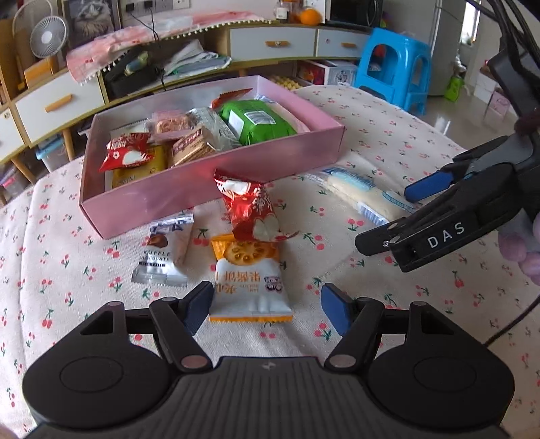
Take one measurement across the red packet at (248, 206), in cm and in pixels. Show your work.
Real span ≈ 3.3 cm
Opposite edges: (230, 220), (267, 194)
Span in the image = √((267 − 230)² + (220 − 194)²) = 45 px
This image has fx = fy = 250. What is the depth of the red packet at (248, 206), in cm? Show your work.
Depth = focal length × real span ÷ span in the image = 250 × 3.3 ÷ 45 = 18.3 cm
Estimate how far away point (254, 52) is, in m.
0.92
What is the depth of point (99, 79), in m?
0.64
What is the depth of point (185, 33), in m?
0.71
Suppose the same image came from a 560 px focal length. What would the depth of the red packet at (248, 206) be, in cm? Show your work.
Depth = focal length × real span ÷ span in the image = 560 × 3.3 ÷ 45 = 41.1 cm
